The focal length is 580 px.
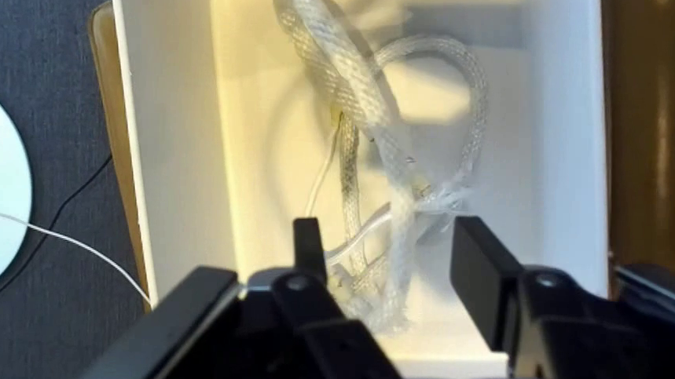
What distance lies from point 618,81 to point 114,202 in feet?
3.560

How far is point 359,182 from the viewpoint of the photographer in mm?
520

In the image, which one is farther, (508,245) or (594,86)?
(508,245)

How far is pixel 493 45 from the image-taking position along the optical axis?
499 millimetres

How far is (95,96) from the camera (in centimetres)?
126.0

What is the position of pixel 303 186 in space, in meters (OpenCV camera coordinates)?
(-0.031, -0.003, 0.526)

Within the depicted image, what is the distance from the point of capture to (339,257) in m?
0.523

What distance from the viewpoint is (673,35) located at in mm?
476

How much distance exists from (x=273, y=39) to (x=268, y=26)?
0.041 feet

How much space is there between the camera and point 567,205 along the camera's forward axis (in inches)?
16.33

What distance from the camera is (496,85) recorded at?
1.649 ft

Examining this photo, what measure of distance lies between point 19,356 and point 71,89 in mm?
650

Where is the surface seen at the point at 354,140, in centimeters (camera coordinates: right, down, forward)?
(1.5, -4.4, 51.3)

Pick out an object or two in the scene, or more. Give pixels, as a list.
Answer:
- thick string (339,65)
- looped cord (479,101)

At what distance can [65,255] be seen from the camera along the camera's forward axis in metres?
1.287

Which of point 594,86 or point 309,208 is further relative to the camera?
point 309,208

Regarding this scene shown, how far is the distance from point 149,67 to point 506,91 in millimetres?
293
